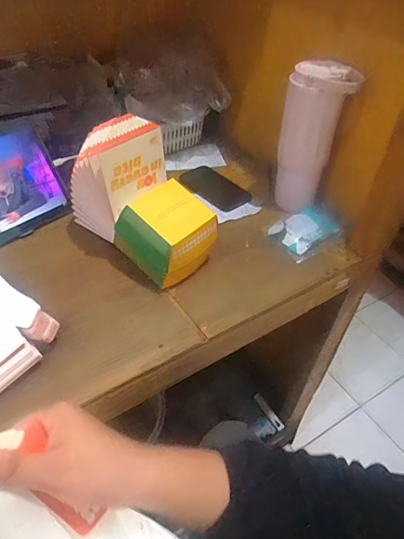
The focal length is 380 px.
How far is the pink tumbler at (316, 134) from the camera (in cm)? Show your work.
Endpoints: (336, 61), (276, 205)
Real span: about 26.5 cm
Span in pixels = sqrt((336 - 276)^2 + (205 - 61)^2) = 156 px
Distance from the camera = focal length * real span / span in pixels = 380 * 26.5 / 156 = 64.6 cm
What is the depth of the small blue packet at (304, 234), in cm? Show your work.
Endpoints: (284, 247), (329, 212)
Real span: about 10.0 cm
Span in pixels = sqrt((329 - 284)^2 + (247 - 212)^2) = 57 px
Distance from the camera = focal length * real span / span in pixels = 380 * 10.0 / 57 = 66.7 cm
